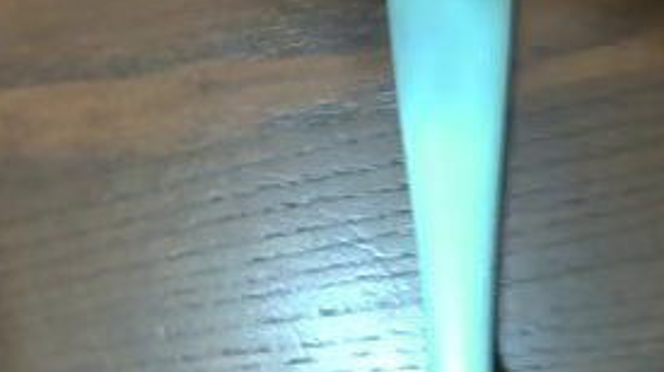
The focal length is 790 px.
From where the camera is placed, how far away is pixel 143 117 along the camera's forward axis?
0.522ft

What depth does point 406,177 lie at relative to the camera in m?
0.150

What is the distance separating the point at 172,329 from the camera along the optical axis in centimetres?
17.3

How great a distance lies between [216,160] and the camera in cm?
15.8

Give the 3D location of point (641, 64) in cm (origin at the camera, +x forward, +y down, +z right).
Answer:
(13.3, -2.1, 5.4)

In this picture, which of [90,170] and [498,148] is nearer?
[498,148]

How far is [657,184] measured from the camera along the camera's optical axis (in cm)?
13.9

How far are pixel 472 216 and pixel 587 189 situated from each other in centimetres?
2.2

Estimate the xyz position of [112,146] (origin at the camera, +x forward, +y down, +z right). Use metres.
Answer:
(0.163, -0.008, -0.044)

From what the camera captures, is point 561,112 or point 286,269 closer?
point 561,112

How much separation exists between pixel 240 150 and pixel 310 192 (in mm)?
16

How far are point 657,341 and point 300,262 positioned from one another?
0.072 metres

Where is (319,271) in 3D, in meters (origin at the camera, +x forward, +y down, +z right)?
(0.161, 0.017, -0.002)

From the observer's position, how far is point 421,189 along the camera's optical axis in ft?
0.482

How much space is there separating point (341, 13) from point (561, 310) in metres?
0.071

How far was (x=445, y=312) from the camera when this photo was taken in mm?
152

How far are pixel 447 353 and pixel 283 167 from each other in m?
0.049

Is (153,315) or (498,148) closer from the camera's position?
(498,148)

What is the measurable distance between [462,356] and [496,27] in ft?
0.211

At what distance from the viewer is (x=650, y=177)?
13.9 centimetres

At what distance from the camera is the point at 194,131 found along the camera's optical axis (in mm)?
158
